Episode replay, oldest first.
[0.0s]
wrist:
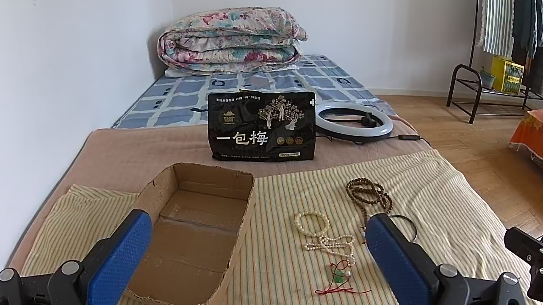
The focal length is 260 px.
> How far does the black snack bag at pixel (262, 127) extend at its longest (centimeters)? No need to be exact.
I'd say 24cm.
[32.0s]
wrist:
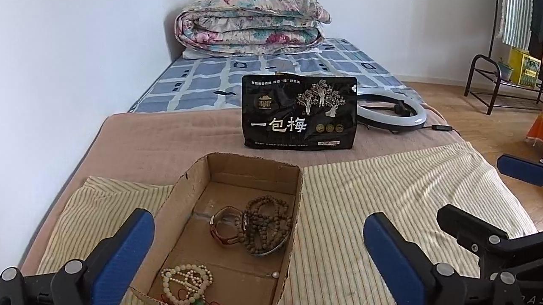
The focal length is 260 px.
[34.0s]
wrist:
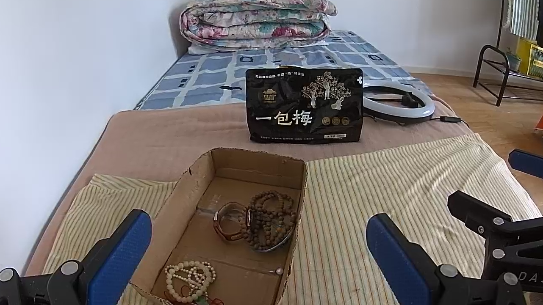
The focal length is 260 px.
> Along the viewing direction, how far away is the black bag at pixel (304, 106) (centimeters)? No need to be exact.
About 51cm.
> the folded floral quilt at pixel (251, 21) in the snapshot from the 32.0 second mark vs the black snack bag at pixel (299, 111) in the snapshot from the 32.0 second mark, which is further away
the folded floral quilt
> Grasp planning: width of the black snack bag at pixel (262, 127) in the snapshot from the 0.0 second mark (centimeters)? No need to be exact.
I'd put it at 15cm.
